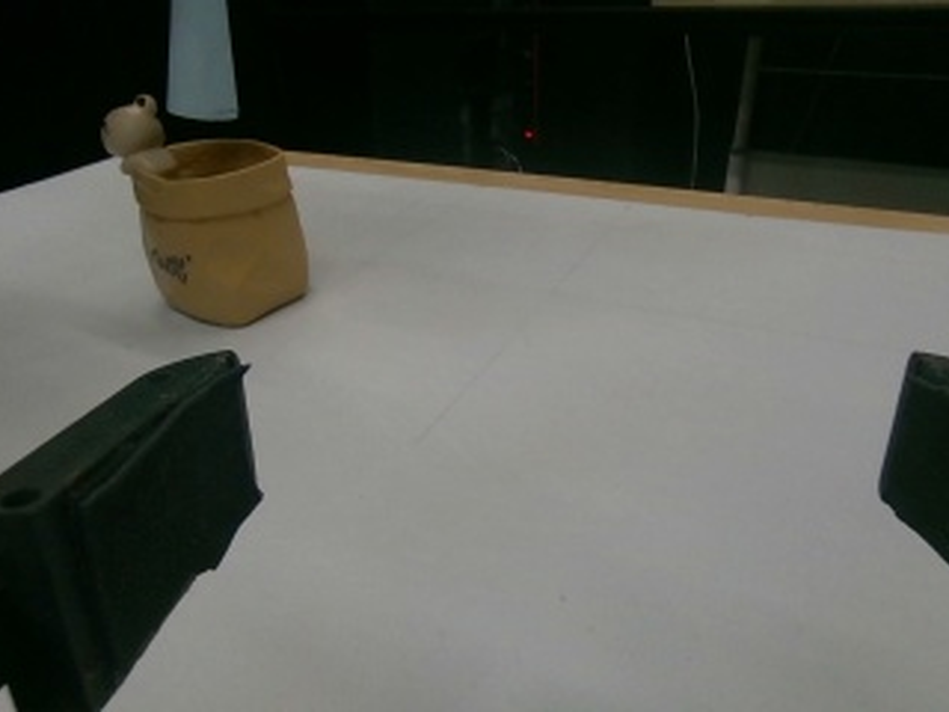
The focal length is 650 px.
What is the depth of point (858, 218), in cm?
45.8
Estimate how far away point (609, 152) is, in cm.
172.7
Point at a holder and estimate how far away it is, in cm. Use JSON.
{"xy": [223, 226], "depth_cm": 30.2}
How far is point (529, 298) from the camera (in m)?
0.343
